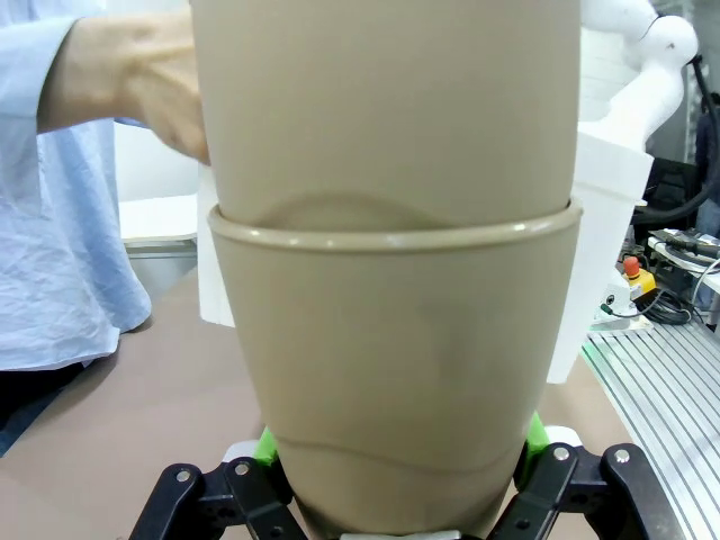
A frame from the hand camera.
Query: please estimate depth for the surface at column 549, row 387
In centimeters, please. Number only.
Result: 38.2
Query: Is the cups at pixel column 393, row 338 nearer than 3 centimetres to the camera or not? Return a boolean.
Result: False
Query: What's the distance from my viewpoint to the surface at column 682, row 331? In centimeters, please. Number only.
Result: 69.8
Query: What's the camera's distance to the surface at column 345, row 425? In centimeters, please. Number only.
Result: 7.4
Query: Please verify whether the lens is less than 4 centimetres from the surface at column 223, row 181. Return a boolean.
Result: False
